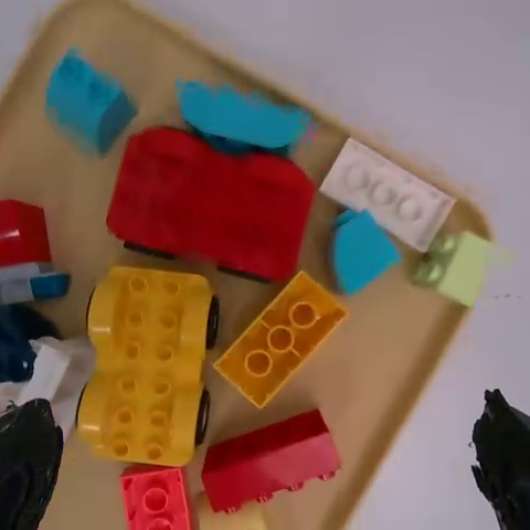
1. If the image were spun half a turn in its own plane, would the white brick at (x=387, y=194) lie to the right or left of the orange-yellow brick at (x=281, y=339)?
left
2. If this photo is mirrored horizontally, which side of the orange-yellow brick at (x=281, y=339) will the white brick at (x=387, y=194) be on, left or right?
left
